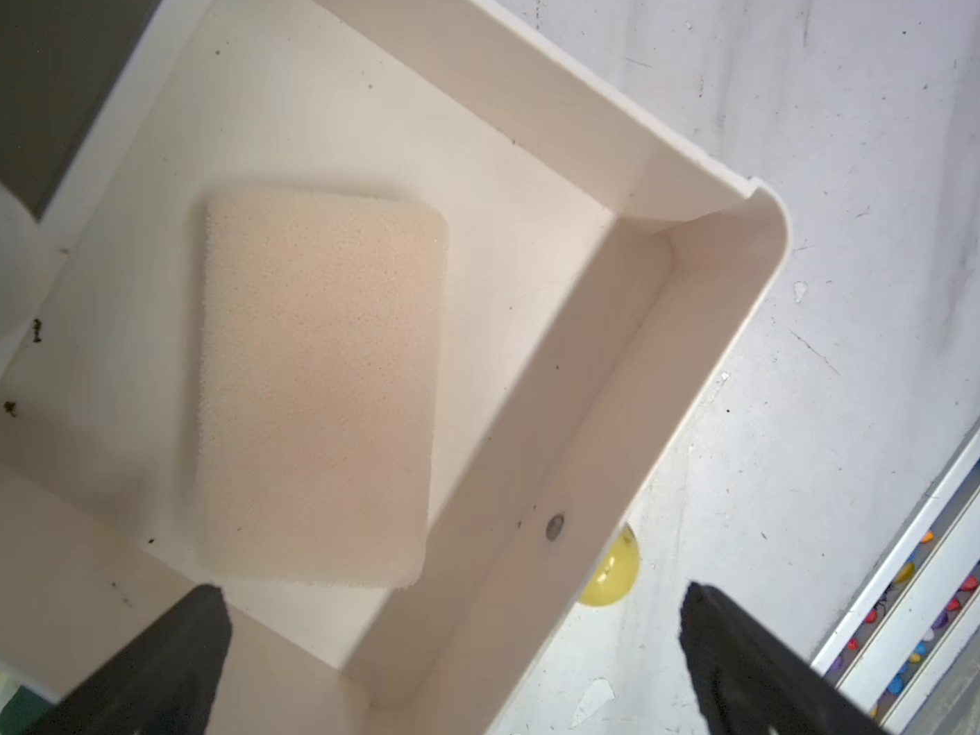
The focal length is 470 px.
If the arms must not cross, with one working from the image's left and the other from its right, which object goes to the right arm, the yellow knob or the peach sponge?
the yellow knob
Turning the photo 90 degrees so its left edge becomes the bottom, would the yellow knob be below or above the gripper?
above
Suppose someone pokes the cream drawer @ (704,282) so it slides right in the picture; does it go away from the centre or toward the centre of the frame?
away from the centre
